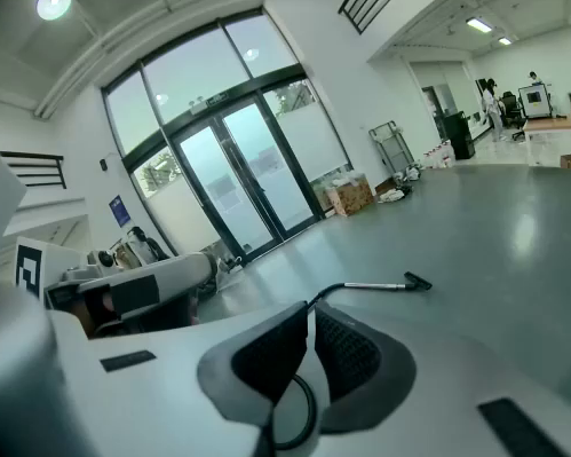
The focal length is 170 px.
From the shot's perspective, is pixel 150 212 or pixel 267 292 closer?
pixel 267 292

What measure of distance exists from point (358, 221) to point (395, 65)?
3.383m

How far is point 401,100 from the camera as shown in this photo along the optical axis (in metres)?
2.398

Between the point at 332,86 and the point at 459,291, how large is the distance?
314.5 centimetres

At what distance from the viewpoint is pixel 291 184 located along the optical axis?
2799 mm

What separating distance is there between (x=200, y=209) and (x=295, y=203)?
153.3 centimetres

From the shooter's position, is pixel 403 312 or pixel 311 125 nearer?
pixel 403 312

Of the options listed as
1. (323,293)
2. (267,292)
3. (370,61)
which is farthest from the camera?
(370,61)

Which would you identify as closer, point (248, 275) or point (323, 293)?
point (323, 293)

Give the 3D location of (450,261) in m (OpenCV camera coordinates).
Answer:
(1.099, 0.249, 0.865)

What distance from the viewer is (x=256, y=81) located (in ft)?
7.506

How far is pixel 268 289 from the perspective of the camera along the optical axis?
1921 mm

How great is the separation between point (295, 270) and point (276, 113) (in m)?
2.429

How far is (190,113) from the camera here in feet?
7.439

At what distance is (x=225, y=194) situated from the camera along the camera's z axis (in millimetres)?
2683

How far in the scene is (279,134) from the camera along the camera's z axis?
2.544m

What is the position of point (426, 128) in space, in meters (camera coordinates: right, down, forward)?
(2.878, -2.077, 2.573)

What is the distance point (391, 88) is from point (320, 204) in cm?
268.4

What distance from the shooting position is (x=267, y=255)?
2.839 m

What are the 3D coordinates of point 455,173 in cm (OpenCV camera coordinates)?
(244.8, -77.8, 173.6)

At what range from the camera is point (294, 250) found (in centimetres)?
247.5

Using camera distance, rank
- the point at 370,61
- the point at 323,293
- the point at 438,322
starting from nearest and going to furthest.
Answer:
1. the point at 438,322
2. the point at 323,293
3. the point at 370,61

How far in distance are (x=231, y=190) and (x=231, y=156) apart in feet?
1.752
